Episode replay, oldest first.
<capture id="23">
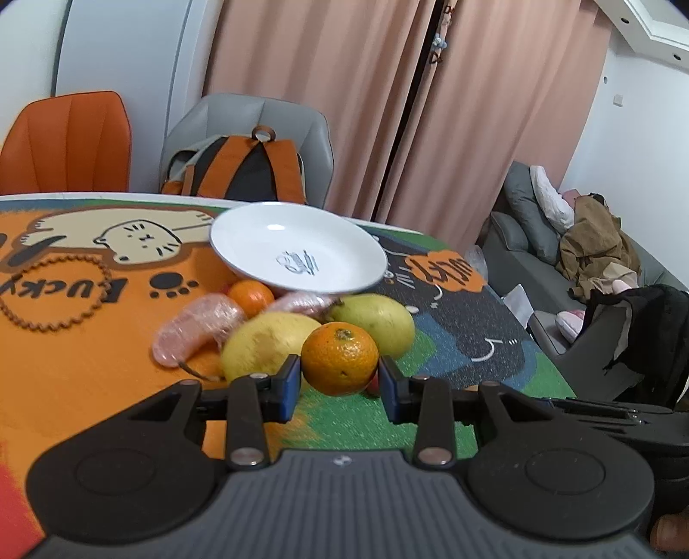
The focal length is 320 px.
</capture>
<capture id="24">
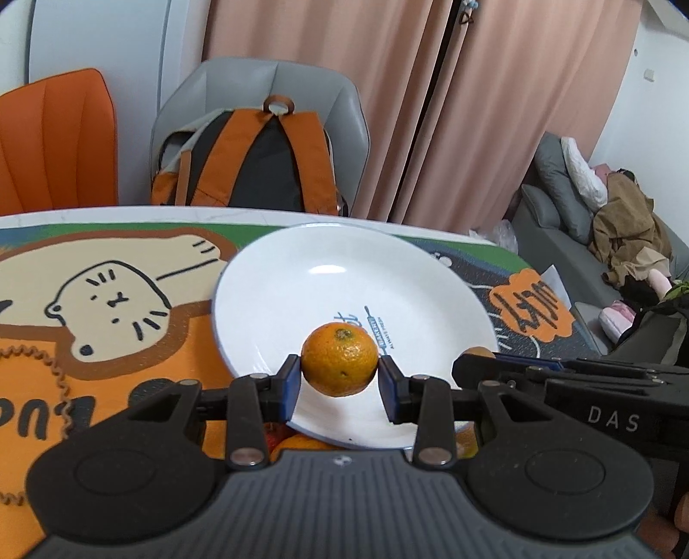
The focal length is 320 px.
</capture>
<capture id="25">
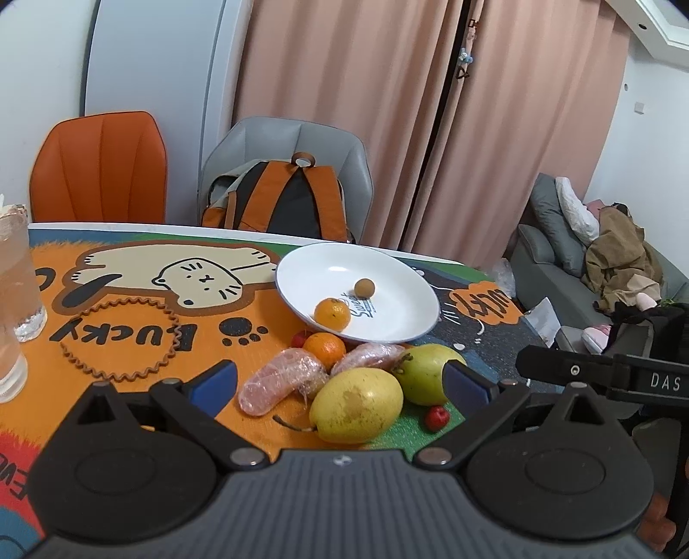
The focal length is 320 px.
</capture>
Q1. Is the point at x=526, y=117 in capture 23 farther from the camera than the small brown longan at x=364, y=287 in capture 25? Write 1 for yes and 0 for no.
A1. 1

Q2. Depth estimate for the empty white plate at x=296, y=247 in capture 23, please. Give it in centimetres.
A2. 41 centimetres

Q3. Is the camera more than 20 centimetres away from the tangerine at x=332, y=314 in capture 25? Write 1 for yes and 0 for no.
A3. 1

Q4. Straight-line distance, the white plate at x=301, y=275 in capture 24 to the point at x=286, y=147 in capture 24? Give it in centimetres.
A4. 39 centimetres

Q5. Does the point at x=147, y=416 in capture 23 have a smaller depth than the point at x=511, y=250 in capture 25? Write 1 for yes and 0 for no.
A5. 1

